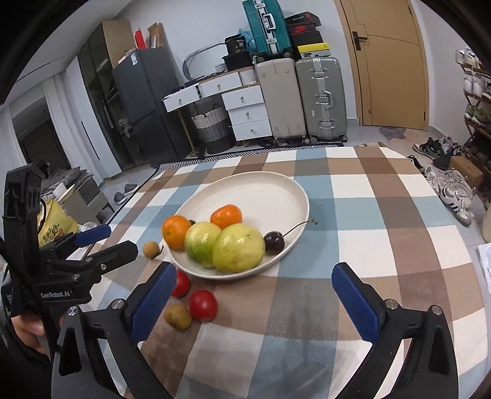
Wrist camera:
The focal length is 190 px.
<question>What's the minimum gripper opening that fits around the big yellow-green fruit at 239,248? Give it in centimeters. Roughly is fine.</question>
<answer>Around 5 centimeters</answer>
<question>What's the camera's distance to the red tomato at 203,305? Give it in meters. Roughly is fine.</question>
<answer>Around 0.17 meters</answer>
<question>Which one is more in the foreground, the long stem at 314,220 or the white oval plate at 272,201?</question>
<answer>The long stem</answer>
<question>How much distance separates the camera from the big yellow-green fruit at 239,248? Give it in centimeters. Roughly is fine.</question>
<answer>Around 18 centimeters</answer>
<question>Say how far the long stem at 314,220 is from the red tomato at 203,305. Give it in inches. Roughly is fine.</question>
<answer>Around 7 inches</answer>
